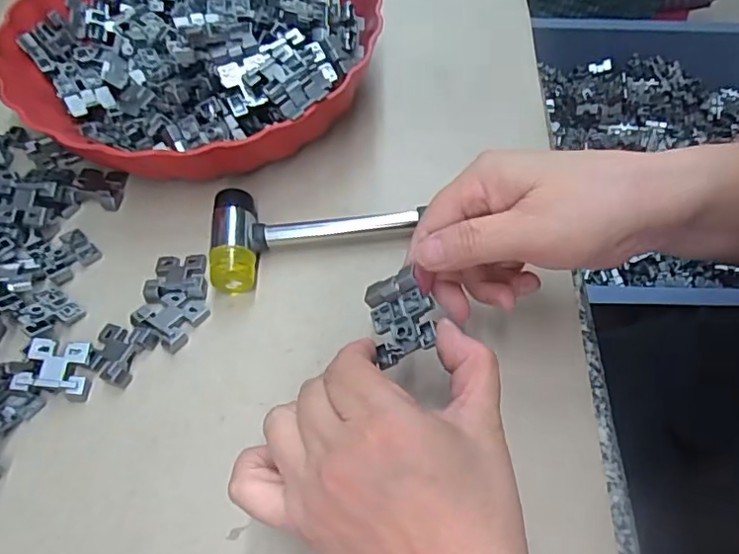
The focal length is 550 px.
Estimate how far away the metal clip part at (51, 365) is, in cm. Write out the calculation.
Edge pixels: (11, 378), (89, 392)
Physical size ≈ 4.0 cm
Apparent size = √((89 − 11)² + (392 − 378)²) = 79 px
Depth = focal length × physical size / apparent size = 550 × 4.0 / 79 = 27.8 cm
